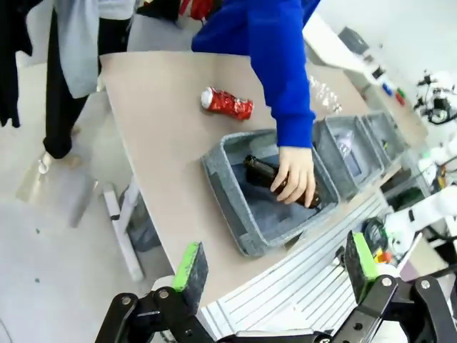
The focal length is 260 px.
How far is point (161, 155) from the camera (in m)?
0.498
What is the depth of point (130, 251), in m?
1.173
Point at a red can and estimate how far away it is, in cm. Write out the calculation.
Position in the image: (227, 103)
Edge pixels: (200, 96), (252, 111)
Size in pixels = √((252 - 200)² + (111 - 96)²) = 54 px
Actual size ≈ 13.2 cm
Distance = focal length × actual size / size in pixels = 260 × 13.2 / 54 = 63.6 cm
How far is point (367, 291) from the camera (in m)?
0.092
